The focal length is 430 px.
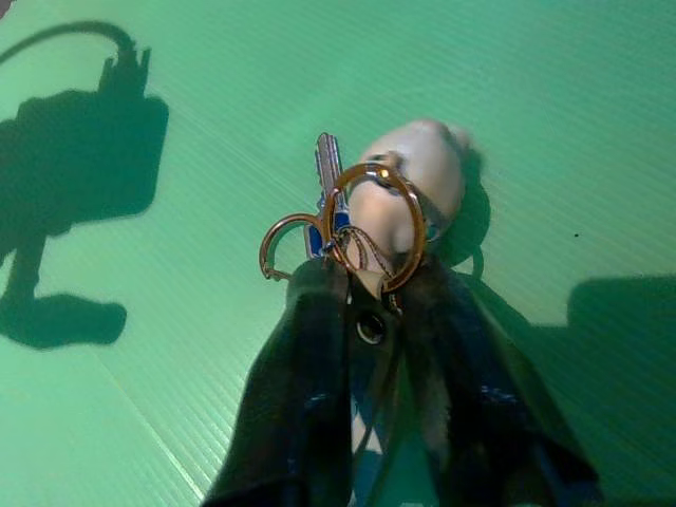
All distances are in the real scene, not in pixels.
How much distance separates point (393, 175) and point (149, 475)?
0.376 feet

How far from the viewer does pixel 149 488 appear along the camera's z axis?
0.128 m

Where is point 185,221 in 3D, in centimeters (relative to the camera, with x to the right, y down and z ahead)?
(-5.3, -1.0, 15.0)

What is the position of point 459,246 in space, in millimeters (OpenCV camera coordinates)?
(33, -1, 118)

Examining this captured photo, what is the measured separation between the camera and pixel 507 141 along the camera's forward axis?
0.125m

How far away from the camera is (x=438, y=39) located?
142mm

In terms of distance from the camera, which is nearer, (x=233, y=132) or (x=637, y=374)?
(x=637, y=374)

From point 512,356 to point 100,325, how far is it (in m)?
0.136

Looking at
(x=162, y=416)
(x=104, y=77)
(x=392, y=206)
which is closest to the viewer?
(x=392, y=206)

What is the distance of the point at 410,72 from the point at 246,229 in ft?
0.246

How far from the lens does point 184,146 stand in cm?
16.0

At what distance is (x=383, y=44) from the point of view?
148mm

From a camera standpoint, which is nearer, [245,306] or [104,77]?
[245,306]

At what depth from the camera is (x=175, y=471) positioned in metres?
0.128

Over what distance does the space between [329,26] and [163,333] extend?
0.402ft

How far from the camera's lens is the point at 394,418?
104 mm

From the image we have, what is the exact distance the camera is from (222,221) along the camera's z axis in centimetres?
14.5

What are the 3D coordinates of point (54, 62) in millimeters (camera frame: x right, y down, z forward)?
(-129, -85, 195)

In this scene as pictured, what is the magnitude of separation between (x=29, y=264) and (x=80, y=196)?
0.033 metres

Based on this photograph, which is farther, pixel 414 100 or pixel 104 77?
pixel 104 77

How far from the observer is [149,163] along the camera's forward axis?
16.3 centimetres

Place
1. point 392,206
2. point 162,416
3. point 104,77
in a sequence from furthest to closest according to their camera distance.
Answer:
1. point 104,77
2. point 162,416
3. point 392,206

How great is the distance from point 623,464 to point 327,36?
154 mm
